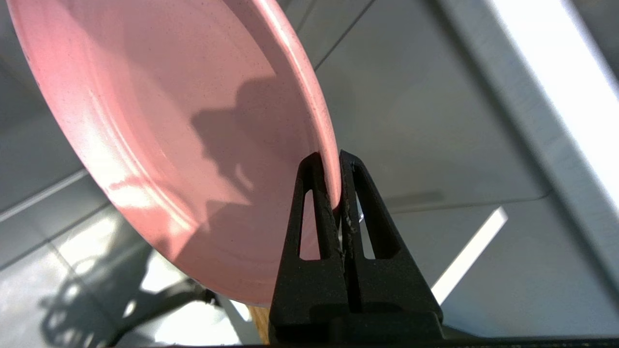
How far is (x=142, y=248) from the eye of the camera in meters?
0.884

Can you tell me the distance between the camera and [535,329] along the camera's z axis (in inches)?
21.37

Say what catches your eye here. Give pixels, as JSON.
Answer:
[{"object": "large pink plate", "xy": [184, 145]}]
